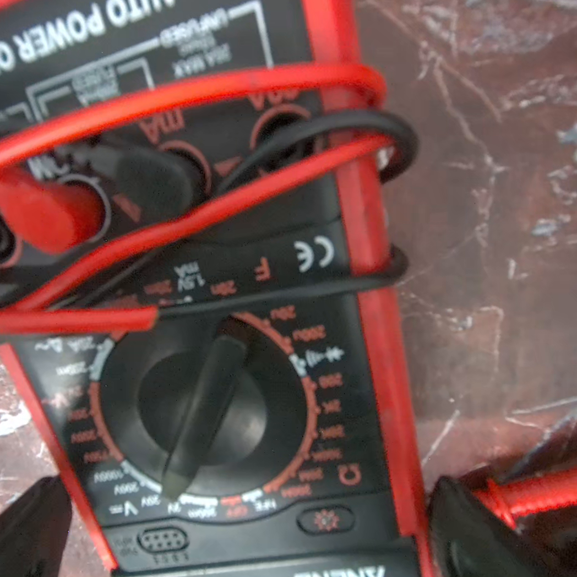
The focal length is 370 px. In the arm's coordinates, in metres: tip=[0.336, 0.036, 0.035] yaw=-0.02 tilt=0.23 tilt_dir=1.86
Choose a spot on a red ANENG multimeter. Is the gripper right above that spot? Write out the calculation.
Red ANENG multimeter: at (210, 404)
Going straight down, the gripper lands at: (245, 495)
Error right in the picture ≈ -0.007 m
Error up in the picture ≈ 0.031 m
Picture right, in the arm's axes = (cos(yaw), sin(yaw)) = (cos(-0.02), sin(-0.02)) = (1.000, -0.020)
Picture up, in the arm's axes = (-sin(yaw), cos(yaw)) = (0.020, 1.000)
Move = error right × picture right + error up × picture up = -0.007 × (1.000, -0.020) + 0.031 × (0.020, 1.000) = (-0.006, 0.031) m
New position = tip + move = (0.336, 0.036) + (-0.006, 0.031) = (0.330, 0.067) m
Distance to move = √((-0.006)² + 0.031²) = 0.032 m
Lined up (within 0.02 m)? 0.032 ≥ 0.02, so no
